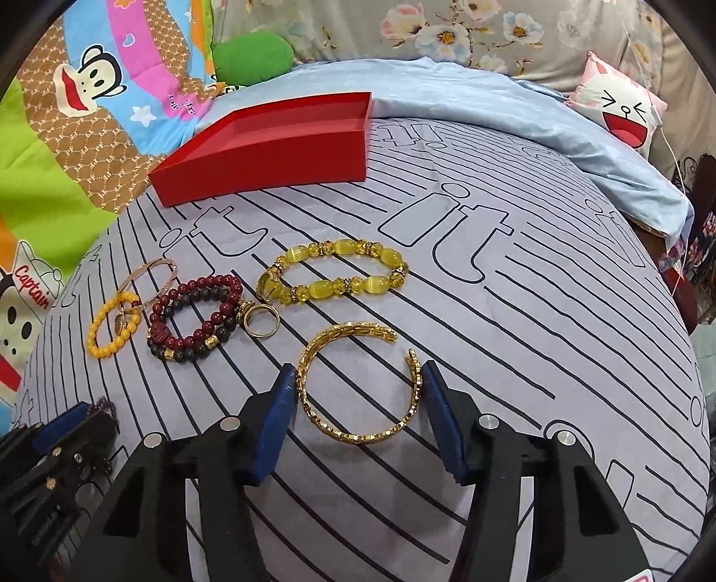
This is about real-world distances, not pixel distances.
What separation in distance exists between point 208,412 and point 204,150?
36.6 cm

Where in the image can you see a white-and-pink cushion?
(622, 112)

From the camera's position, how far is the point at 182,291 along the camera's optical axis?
161 mm

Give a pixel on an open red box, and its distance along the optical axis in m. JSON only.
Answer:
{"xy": [268, 152], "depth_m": 0.210}

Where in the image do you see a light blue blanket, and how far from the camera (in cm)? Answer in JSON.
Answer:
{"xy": [514, 130], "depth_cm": 33.8}

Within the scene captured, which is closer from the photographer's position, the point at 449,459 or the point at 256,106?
the point at 449,459

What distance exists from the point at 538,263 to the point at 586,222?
0.371ft

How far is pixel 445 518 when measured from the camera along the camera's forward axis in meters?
0.083

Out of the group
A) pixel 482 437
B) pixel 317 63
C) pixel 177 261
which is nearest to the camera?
pixel 482 437

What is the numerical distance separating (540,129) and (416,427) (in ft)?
1.618

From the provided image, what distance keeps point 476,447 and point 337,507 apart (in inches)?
2.55

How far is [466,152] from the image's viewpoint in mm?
281

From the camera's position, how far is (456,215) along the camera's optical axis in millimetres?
199

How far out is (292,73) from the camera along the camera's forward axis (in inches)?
29.21

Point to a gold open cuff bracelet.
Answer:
[352, 438]

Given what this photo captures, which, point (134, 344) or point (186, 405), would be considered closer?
point (186, 405)

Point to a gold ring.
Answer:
(262, 322)

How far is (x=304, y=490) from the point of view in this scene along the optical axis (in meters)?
0.095

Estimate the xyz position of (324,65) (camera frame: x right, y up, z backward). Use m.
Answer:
(-0.137, 0.917, -0.784)

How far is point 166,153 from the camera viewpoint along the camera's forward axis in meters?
0.355

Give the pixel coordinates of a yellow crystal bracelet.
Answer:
[340,268]

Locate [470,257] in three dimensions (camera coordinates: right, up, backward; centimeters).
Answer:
(7.3, 2.9, -17.0)

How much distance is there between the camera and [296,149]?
0.684 ft
